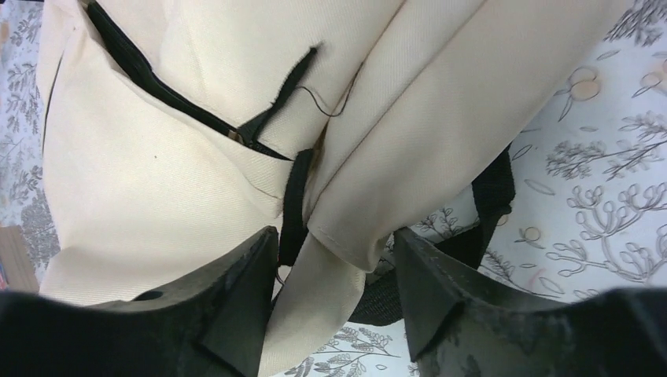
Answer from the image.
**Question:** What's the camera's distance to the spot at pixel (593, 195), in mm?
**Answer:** 152 mm.

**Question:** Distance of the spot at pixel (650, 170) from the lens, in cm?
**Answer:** 14.3 cm.

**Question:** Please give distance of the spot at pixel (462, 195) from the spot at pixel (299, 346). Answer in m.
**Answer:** 0.110 m.

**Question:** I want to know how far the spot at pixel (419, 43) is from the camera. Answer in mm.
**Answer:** 137 mm.

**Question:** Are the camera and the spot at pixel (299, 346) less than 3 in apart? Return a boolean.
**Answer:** False

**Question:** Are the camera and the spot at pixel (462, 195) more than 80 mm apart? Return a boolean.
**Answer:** True

